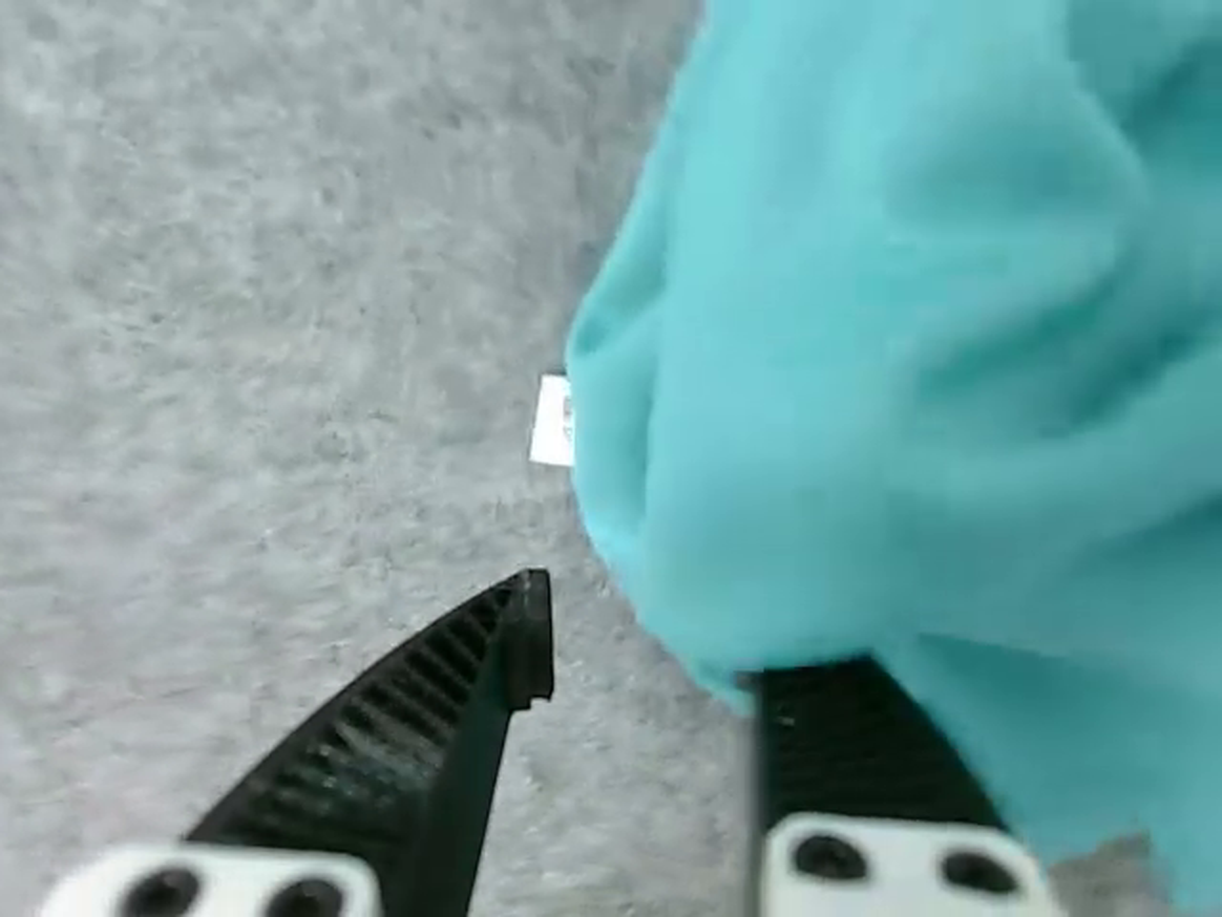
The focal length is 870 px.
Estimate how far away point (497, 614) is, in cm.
12.2
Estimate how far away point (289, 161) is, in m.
0.134
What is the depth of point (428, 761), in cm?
9.2
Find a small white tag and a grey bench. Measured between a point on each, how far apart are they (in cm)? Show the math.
Small white tag: pixel (554, 421), depth ≈ 14.9 cm
Grey bench: pixel (230, 287), depth ≈ 14.1 cm
Gap across the image ≈ 5.6 cm
Depth gap = 14.9 − 14.1 = 0.8 cm
Straight-line distance = √(gap across the image² + depth gap²) = √(5.6² + 0.8²) = 5.7 cm
